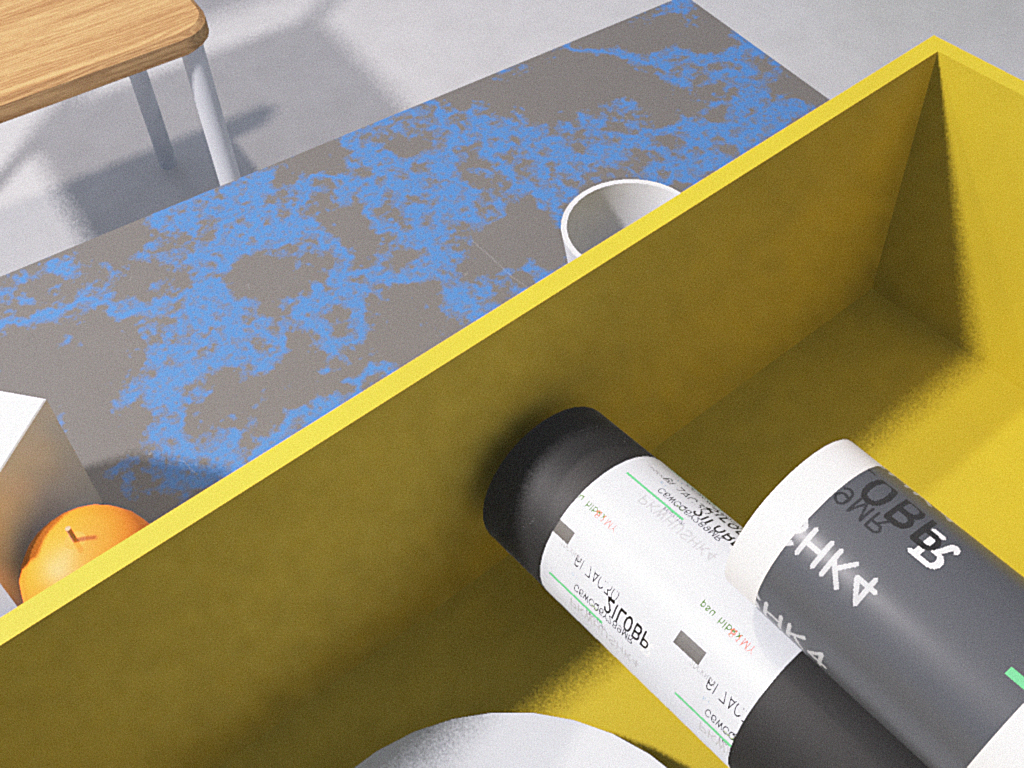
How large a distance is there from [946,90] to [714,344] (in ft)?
0.561

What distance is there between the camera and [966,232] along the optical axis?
0.624 meters

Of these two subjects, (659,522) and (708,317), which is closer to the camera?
(659,522)

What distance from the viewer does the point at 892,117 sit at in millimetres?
588

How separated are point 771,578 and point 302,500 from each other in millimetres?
179

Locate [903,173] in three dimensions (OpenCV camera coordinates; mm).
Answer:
(214, -115, 637)

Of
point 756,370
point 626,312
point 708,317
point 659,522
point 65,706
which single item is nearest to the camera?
point 65,706

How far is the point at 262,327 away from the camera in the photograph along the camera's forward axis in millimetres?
710

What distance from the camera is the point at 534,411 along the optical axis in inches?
20.76

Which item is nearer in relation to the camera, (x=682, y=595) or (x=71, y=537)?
(x=682, y=595)

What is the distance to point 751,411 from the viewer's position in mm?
649

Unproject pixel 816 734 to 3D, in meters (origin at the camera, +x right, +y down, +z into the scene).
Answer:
(0.108, 0.124, 0.412)

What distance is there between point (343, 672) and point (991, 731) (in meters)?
0.305

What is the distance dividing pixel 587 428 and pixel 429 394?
3.24 inches

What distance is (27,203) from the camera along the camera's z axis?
1.848 meters

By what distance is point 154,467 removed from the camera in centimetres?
64.5

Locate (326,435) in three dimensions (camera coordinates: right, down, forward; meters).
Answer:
(-0.070, 0.019, 0.439)

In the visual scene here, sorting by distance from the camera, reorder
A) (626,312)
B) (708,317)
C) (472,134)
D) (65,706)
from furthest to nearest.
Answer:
(472,134)
(708,317)
(626,312)
(65,706)

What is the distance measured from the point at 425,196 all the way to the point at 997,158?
1.181 ft

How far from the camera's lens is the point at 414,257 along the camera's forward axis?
744 mm

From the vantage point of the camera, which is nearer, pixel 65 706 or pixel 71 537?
pixel 65 706

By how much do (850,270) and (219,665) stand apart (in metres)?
0.408

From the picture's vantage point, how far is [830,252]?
0.636 meters
